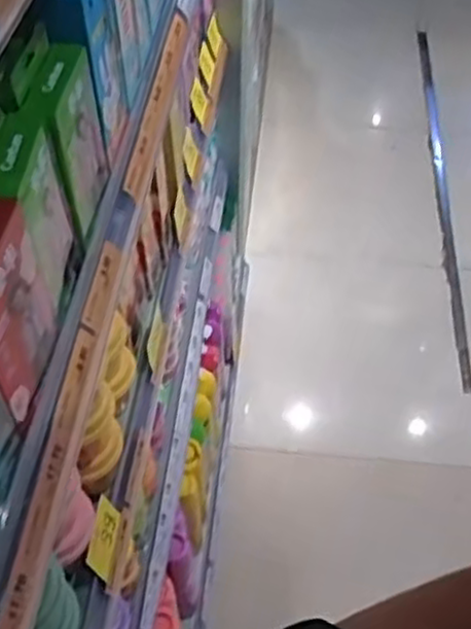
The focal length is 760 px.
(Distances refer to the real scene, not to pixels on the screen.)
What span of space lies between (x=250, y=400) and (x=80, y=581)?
1764 mm

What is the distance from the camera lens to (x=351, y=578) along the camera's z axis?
1.757m

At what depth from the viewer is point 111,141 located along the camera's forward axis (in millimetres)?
668

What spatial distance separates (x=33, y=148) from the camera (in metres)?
0.501

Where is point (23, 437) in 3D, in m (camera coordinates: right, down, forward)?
(-0.141, 0.081, 0.509)

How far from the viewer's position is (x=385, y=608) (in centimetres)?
41.3

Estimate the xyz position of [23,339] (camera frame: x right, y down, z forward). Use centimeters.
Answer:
(-13.7, 1.6, 48.9)

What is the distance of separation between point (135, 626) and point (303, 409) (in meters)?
1.585

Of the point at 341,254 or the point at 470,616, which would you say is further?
the point at 341,254

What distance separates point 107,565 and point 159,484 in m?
0.381

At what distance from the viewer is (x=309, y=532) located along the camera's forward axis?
5.764 ft

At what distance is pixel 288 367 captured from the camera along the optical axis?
2.439 m

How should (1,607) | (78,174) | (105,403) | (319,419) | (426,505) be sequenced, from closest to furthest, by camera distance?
1. (1,607)
2. (78,174)
3. (105,403)
4. (426,505)
5. (319,419)

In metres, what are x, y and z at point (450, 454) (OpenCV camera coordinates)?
(0.611, 0.395, 2.184)

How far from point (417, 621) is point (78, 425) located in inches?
10.97

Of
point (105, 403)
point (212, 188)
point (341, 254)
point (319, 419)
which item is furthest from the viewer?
point (319, 419)

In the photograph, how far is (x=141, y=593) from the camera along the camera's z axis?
1055 mm

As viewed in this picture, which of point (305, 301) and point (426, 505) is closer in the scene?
point (426, 505)

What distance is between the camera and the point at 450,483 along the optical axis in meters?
1.726

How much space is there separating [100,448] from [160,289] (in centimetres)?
31.7

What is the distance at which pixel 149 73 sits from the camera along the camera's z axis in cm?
81.0

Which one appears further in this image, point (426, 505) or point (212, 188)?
point (426, 505)

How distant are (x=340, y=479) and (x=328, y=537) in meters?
0.136
